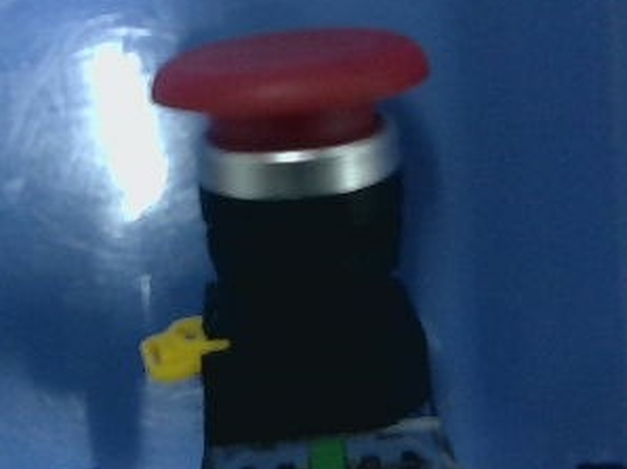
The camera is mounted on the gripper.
What's the camera's distance to the button seen at (306, 278)?
0.134 metres or so.
What's the camera's distance to the spot at (560, 253)?
0.161 metres or so.
What's the camera's distance to the spot at (466, 26)?
0.150 metres or so.
